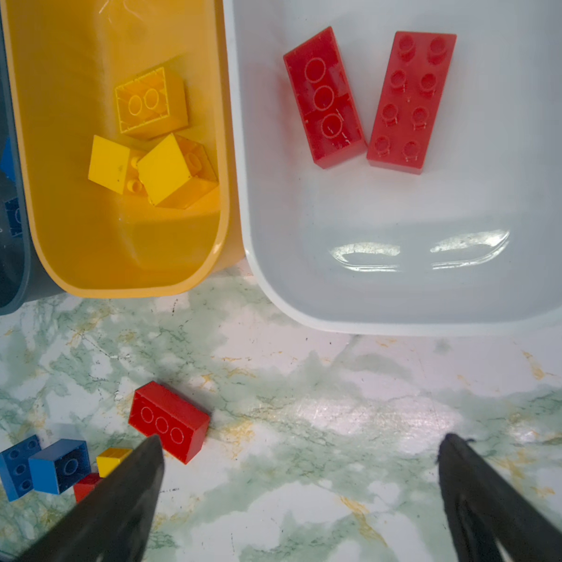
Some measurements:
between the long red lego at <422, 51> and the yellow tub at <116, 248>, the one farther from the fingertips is the yellow tub.
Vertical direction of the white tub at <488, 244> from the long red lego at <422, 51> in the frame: down
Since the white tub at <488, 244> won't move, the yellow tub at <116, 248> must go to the right in the image to meet it.
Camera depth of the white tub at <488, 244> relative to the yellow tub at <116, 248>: closer.
